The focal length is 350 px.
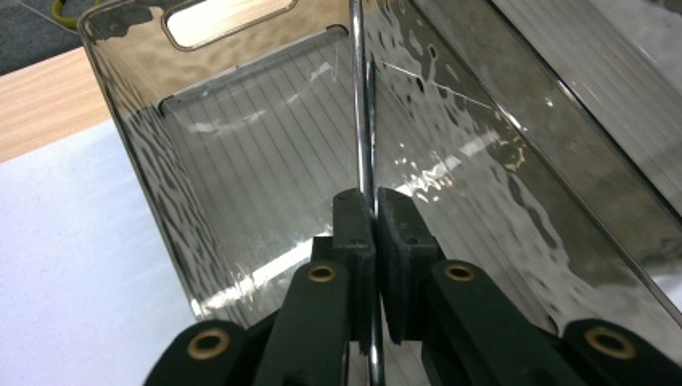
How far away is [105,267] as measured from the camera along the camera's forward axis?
7.90 inches

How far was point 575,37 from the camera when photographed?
0.874 feet

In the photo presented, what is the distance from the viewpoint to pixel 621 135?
237 mm

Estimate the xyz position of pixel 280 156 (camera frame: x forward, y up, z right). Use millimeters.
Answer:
(227, 24, -39)

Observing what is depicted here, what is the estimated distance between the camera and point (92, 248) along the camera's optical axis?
20.5cm

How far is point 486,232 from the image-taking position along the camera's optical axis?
0.211m

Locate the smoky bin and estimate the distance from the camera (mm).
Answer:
(242, 161), 226 mm

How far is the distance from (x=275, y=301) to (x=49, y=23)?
1.675 m

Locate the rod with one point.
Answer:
(359, 97)

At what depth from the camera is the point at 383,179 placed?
8.77 inches

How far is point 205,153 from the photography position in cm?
22.8

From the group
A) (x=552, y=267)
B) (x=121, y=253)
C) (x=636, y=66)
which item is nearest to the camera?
(x=552, y=267)

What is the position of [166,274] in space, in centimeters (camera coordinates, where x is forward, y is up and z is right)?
(20.0, -4.7, -10.1)

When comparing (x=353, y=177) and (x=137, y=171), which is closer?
(x=137, y=171)

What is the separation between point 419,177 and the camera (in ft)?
0.731

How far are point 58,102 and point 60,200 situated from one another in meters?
0.076

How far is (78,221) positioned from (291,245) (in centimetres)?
13.2

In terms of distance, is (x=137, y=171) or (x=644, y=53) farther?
(x=644, y=53)

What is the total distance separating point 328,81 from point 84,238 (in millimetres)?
184
